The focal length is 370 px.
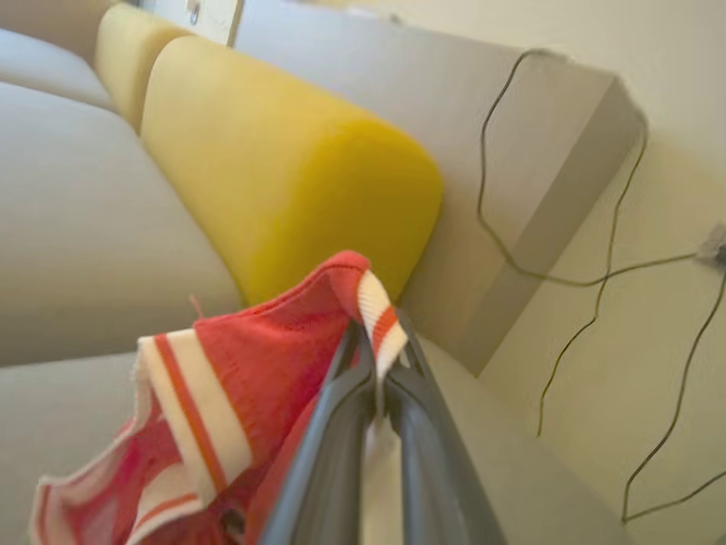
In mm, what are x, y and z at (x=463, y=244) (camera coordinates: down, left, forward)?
(-55, -200, 733)

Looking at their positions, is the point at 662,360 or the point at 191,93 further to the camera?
the point at 191,93

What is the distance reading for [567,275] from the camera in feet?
2.590

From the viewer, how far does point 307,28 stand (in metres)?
1.178

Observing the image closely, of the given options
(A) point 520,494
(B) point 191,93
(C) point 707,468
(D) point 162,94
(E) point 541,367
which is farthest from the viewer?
(D) point 162,94

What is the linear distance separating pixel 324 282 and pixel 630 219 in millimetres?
798

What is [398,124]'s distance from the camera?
34.22 inches

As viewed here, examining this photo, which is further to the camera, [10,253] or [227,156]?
[227,156]

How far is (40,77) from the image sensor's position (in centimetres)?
128.9

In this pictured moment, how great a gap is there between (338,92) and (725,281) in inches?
38.32

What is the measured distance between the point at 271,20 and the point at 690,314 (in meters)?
1.515

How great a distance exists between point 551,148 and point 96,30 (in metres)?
2.510

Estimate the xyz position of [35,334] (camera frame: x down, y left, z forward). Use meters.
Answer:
(0.073, 0.389, 0.438)

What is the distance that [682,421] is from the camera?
0.615 m

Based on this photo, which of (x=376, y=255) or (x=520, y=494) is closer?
(x=520, y=494)

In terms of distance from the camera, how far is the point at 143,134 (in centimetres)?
128.9

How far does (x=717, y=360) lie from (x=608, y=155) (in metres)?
0.409

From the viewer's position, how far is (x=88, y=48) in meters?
2.046

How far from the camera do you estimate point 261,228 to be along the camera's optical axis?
674 millimetres

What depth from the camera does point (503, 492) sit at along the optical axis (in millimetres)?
409

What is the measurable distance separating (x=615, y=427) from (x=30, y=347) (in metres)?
0.959

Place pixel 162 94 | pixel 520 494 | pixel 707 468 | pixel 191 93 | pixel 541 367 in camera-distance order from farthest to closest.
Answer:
pixel 162 94
pixel 191 93
pixel 541 367
pixel 707 468
pixel 520 494

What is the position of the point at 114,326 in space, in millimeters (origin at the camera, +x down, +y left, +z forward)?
(73, 334, 501)
